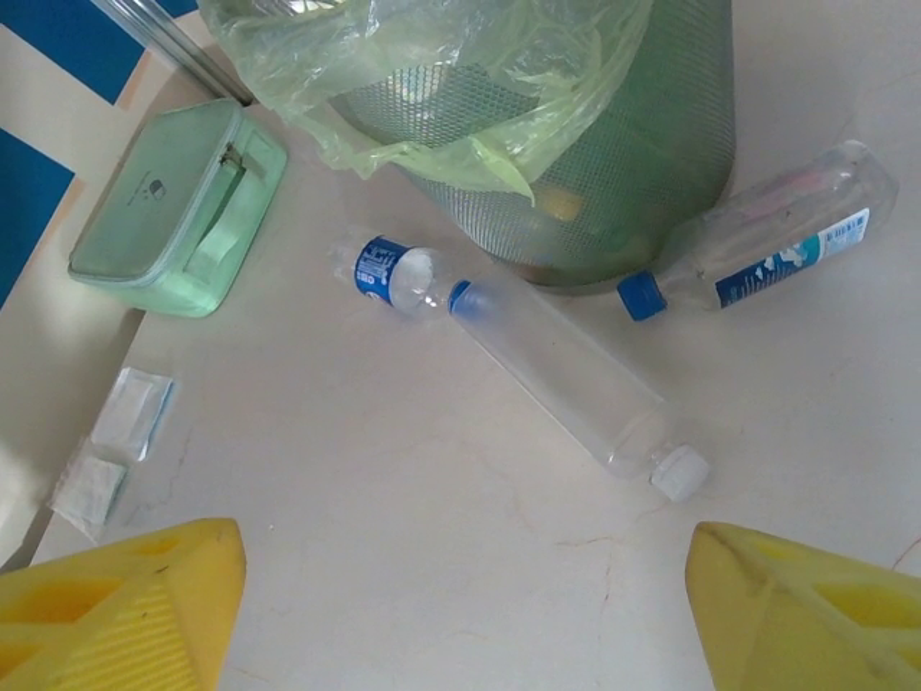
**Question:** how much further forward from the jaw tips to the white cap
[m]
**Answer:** approx. 0.185 metres

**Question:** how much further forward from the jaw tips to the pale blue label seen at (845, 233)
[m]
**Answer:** approx. 0.259 metres

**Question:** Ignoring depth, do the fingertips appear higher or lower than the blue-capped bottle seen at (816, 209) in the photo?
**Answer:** lower

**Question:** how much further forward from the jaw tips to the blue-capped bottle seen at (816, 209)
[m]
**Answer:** approx. 0.259 metres

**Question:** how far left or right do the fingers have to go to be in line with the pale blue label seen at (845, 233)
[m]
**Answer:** right 0.226 metres

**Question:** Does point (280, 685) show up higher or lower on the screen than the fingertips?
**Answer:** lower

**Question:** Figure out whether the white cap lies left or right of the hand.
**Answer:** right

